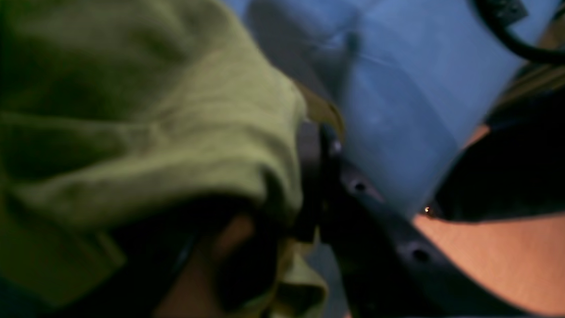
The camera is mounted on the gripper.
whats closer to the camera the spot at pixel (486, 76) or the spot at pixel (26, 295)
the spot at pixel (26, 295)
quick q: the spot at pixel (302, 72) under 60 cm from the cam? (yes/no)
yes
Is the spot at pixel (306, 68) more in the foreground than the spot at pixel (485, 46)? (yes/no)
yes
Find the depth of the spot at pixel (446, 47). (Unit: cm)
31.3 cm
The spot at pixel (26, 295) is how far from the spot at pixel (486, 76)? (Unit: cm)
45.5 cm
What's the distance to the spot at pixel (492, 28) from the camera position? (Unit: cm)
34.8 cm
